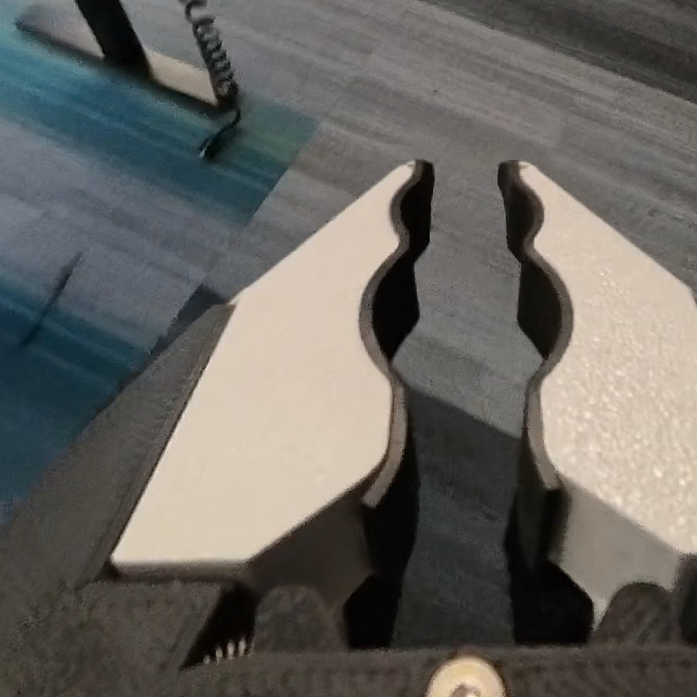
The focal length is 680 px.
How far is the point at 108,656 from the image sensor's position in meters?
0.067

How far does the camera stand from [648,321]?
0.086 m

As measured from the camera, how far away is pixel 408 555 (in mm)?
1176

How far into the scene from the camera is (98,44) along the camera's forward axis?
1.569 meters

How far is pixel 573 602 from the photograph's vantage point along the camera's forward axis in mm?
1014

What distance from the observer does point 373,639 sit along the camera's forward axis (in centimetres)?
110.8

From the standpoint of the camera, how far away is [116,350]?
53.81 inches

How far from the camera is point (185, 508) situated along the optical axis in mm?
76

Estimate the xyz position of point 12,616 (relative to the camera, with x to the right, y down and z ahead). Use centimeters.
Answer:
(-2.7, 2.2, 7.1)

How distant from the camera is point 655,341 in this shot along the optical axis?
0.274 feet
